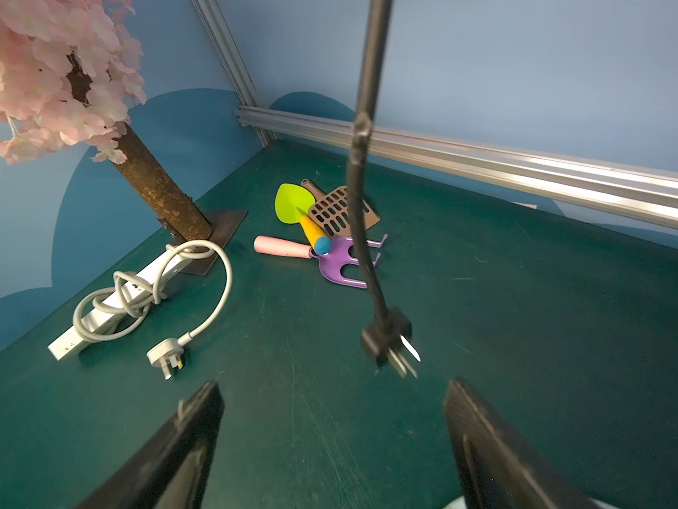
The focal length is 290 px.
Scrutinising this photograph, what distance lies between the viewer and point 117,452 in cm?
32.6

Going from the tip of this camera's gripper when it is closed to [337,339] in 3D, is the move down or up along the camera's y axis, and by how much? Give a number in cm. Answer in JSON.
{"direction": "down", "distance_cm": 4.5}

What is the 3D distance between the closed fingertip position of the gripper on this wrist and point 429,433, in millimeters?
204

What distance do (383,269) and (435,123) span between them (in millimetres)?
211

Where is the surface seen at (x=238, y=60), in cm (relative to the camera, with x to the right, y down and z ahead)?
(-23.1, -41.6, 62.3)

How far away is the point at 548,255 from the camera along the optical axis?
32.6 cm

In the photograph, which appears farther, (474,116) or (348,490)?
(474,116)

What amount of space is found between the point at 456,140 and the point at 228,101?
55.4 centimetres

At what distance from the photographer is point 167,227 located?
1.587 feet

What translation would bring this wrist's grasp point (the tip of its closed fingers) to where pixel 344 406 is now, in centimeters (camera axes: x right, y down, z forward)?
(0.8, 9.3, 19.2)

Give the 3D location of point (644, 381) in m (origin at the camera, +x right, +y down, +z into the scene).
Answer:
(0.239, 0.092, 0.239)

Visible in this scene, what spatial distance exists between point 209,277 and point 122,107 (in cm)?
25.1

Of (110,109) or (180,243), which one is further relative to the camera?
(180,243)

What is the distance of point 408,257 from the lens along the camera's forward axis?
14.94 inches

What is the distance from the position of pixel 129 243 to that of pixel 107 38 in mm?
427

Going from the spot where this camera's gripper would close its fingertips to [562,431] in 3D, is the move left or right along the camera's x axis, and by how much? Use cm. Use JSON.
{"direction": "right", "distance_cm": 17.5}

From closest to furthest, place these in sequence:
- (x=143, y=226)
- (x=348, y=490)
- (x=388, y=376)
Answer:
1. (x=348, y=490)
2. (x=388, y=376)
3. (x=143, y=226)

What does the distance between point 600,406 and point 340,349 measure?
22.2cm

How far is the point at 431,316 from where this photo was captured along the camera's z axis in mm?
321

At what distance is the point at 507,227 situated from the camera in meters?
0.36

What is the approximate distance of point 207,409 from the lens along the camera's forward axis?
8.8 centimetres

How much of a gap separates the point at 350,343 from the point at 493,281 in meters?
0.17

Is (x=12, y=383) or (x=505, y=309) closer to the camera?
(x=505, y=309)

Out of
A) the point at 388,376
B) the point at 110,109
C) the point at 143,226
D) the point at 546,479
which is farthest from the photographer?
the point at 143,226

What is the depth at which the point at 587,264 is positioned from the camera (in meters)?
0.31

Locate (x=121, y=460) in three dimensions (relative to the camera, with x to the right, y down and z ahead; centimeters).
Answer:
(-24.2, 21.2, 31.9)

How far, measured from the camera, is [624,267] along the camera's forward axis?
0.970ft
